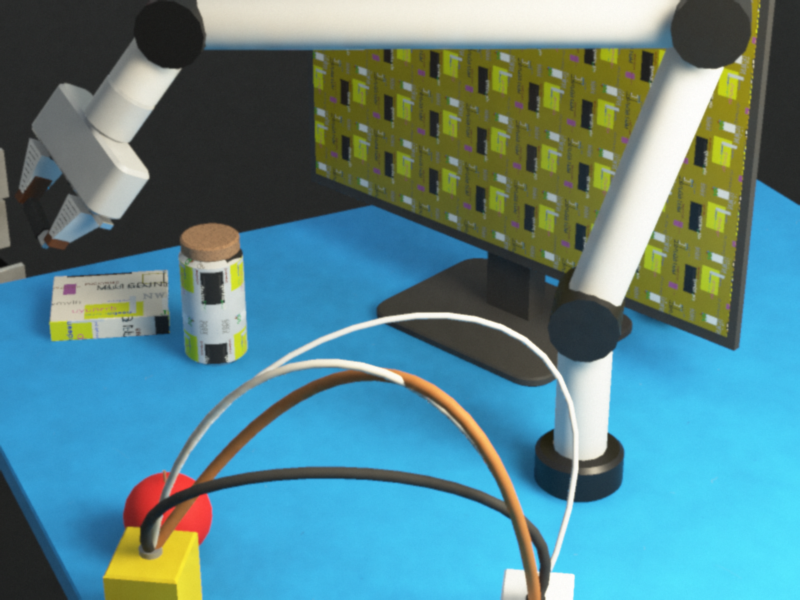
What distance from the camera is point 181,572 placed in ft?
4.211

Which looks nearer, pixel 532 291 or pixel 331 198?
pixel 532 291

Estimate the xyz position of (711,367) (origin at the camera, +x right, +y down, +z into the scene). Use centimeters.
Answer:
(29.9, 6.5, 168.4)

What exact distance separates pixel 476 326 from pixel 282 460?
11.28 inches

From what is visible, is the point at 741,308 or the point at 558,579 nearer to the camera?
the point at 558,579

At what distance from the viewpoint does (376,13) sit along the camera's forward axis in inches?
53.31

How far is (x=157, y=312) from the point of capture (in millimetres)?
1738

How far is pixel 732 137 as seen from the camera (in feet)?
4.857

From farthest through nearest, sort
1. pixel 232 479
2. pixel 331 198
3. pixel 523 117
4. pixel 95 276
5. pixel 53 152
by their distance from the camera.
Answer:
pixel 331 198
pixel 95 276
pixel 523 117
pixel 53 152
pixel 232 479

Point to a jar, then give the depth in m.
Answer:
(213,294), 1.645 m

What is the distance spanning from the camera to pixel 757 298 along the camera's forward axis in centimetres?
180.7

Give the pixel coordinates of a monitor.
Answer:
(539,182)

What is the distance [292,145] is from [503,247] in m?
2.779

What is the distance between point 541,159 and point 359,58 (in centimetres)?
24.1

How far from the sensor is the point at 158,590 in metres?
1.277

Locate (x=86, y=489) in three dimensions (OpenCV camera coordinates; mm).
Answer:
(-269, 163, 1506)

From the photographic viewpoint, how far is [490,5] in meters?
1.330

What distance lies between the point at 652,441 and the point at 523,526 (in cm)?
38.6

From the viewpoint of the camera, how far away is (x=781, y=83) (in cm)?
482.0
